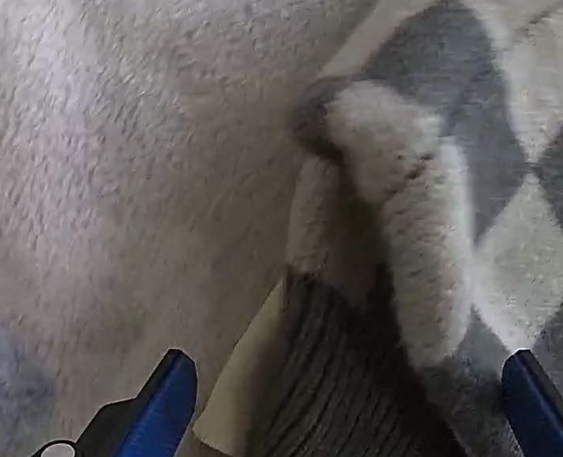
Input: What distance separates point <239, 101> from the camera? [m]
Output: 0.142 metres
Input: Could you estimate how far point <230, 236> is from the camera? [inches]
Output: 5.6 inches
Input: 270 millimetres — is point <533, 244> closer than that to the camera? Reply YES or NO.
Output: YES
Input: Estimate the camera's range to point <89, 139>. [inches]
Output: 5.0 inches
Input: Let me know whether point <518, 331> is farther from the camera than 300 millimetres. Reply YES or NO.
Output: NO
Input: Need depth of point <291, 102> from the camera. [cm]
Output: 14.7 centimetres
